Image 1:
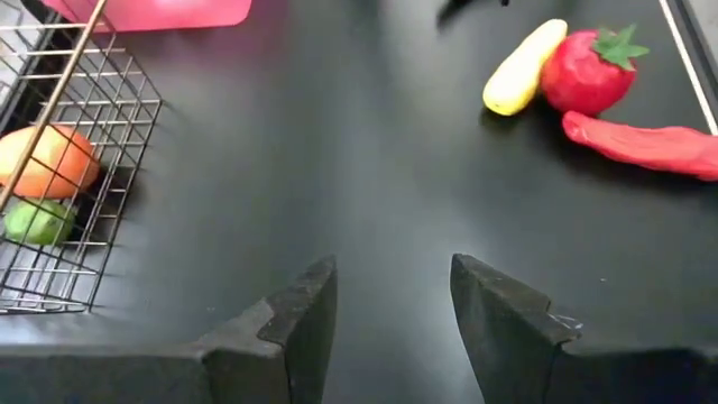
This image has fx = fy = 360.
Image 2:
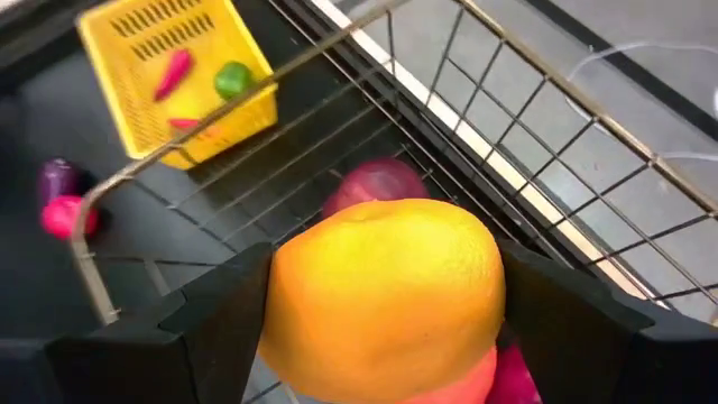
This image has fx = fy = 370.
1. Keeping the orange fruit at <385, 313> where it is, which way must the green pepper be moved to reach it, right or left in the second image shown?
right
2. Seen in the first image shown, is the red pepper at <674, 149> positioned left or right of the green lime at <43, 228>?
right
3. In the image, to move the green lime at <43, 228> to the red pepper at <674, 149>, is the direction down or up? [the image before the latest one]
up
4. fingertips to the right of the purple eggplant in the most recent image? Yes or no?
yes
